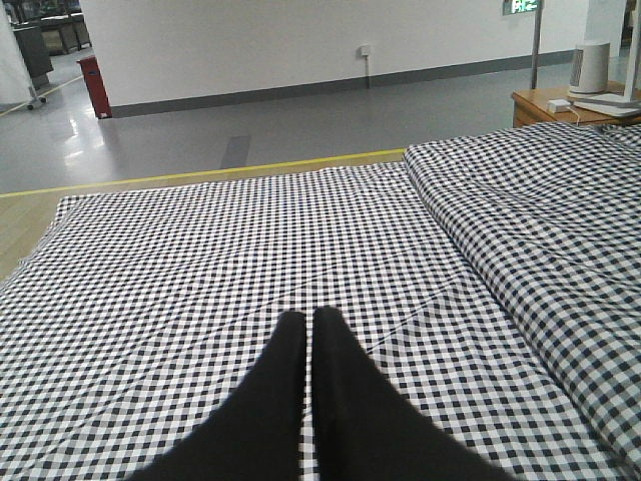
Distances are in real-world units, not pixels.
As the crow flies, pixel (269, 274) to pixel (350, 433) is nine hundred eleven millimetres.
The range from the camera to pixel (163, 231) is one thousand one hundred ninety-eight millimetres.
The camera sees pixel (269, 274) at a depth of nine hundred seventy-two millimetres.
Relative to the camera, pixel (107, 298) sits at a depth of nine hundred fifty millimetres.
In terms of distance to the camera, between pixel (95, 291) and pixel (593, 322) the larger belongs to pixel (95, 291).
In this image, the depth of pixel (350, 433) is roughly sixty-eight millimetres.
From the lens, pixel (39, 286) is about one thousand nineteen millimetres away.
